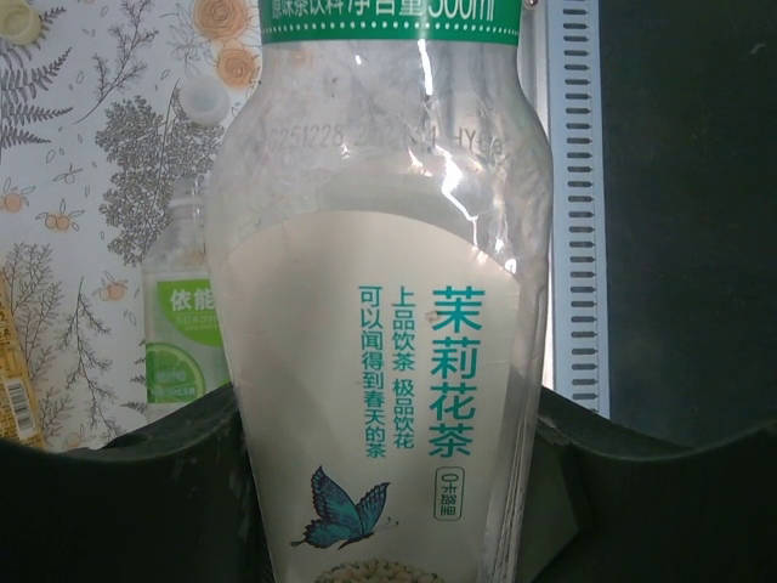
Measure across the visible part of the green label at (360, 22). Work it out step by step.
Physical size ≈ 3.9 cm
Opposite edges: (261, 22), (519, 22)
Size in pixels = 519 - 261 = 258 px
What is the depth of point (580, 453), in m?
0.068
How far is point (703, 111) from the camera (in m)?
0.356
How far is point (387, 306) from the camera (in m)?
0.065
